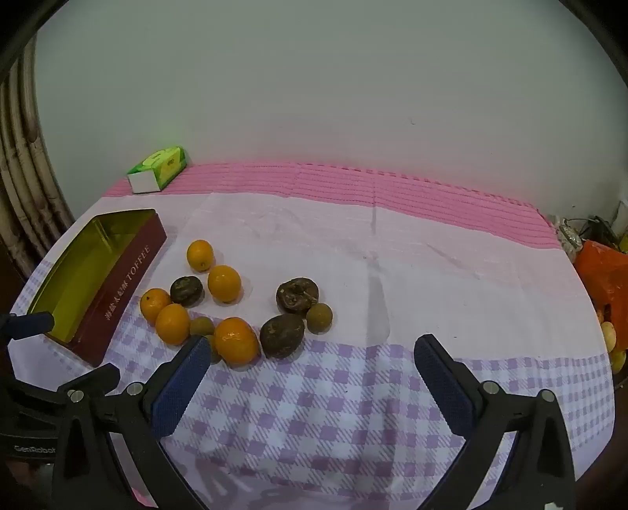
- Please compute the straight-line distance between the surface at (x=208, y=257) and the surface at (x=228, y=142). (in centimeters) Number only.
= 35.2
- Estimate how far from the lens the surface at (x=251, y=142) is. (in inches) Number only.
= 18.7
